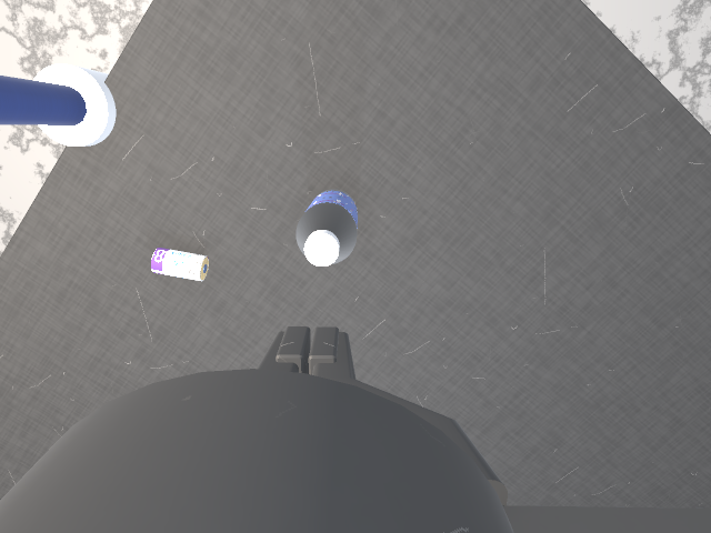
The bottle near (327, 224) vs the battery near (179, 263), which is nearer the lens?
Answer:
bottle
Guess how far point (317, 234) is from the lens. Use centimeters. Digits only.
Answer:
37.0
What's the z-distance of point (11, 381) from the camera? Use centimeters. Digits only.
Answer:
62.7
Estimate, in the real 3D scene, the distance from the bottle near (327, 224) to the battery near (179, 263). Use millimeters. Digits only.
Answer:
243
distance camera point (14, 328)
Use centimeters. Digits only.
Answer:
60.3
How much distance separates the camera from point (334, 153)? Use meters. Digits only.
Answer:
0.532
